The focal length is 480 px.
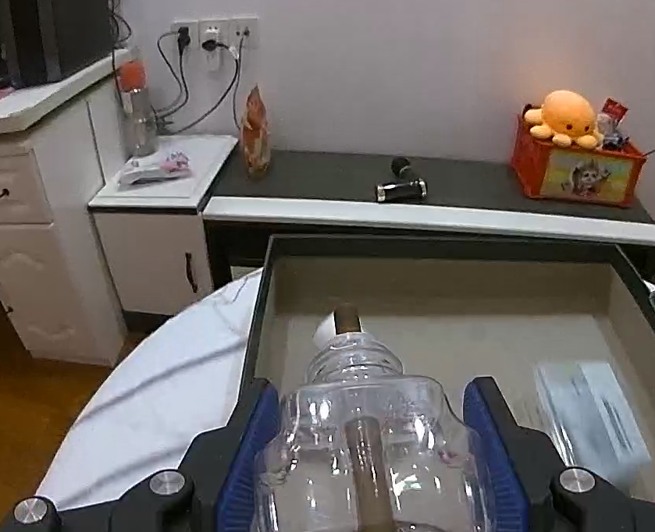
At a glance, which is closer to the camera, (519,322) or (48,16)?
(519,322)

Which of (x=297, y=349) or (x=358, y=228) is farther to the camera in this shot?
(x=358, y=228)

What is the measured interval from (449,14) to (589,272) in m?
1.00

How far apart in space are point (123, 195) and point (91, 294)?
265mm

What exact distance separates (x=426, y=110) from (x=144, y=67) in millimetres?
815

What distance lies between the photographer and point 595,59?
1111mm

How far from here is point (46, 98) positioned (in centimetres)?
84.3

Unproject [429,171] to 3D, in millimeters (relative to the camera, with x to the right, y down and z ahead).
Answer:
(270, -253, 1246)

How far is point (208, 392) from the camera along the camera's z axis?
0.30 metres

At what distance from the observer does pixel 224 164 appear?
1253mm

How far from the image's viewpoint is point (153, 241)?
1.12 metres

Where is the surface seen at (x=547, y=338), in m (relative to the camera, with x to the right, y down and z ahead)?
(0.167, 0.056, 0.336)

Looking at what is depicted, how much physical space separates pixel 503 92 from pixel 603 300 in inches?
40.41

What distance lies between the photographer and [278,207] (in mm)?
1097

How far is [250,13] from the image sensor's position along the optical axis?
1.14 meters

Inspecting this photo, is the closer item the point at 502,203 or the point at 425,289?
the point at 425,289

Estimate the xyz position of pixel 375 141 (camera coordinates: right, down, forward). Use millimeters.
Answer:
(134, -352, 1326)

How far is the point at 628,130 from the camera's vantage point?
47.86 inches

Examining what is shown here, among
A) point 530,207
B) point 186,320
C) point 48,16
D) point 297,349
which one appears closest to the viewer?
point 297,349

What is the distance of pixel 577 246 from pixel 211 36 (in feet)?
3.75

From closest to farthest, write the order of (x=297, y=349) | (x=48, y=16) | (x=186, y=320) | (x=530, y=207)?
(x=297, y=349) → (x=186, y=320) → (x=48, y=16) → (x=530, y=207)

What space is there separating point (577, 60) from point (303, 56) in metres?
0.76

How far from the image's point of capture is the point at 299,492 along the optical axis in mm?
94
